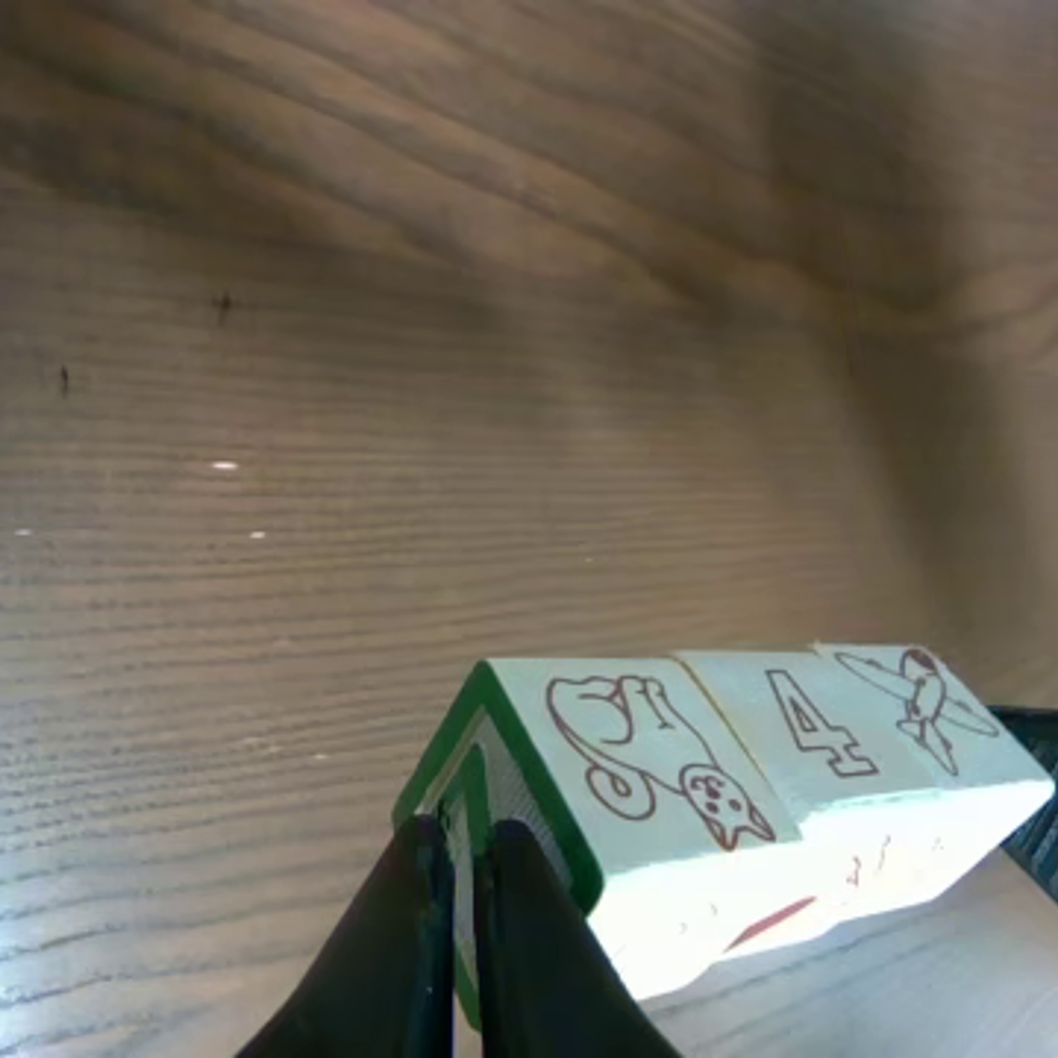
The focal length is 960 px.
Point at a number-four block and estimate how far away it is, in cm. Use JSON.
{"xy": [759, 794], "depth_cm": 9.9}
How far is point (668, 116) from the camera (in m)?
0.283
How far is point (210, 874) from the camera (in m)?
0.221
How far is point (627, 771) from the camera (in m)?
0.095
